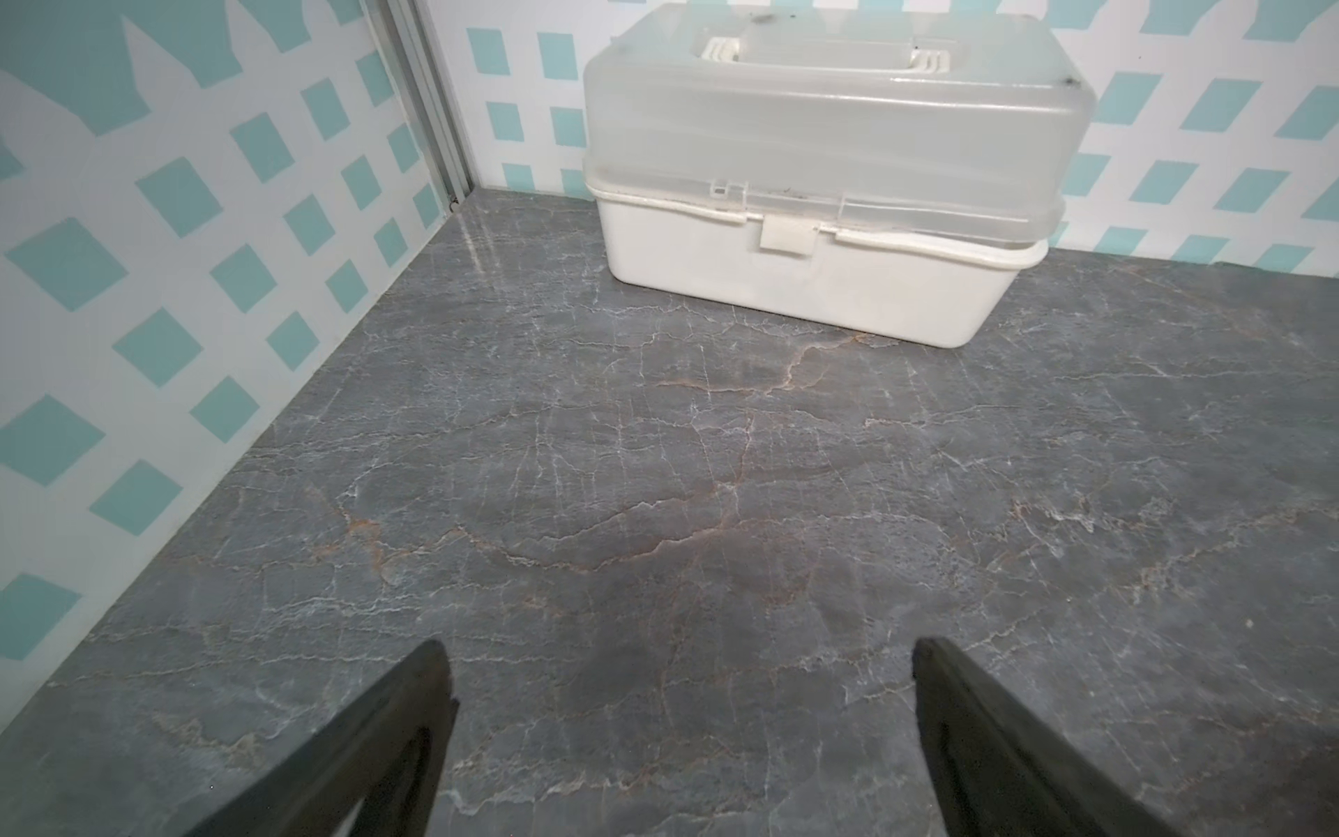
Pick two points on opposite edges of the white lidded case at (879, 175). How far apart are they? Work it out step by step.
True span ≈ 24.8 cm
Edges: (585, 161), (1063, 185)
Span in pixels = √((1063 - 585)² + (185 - 161)²) = 479 px
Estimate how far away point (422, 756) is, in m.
0.09
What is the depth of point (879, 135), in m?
0.23
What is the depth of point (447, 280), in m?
0.35
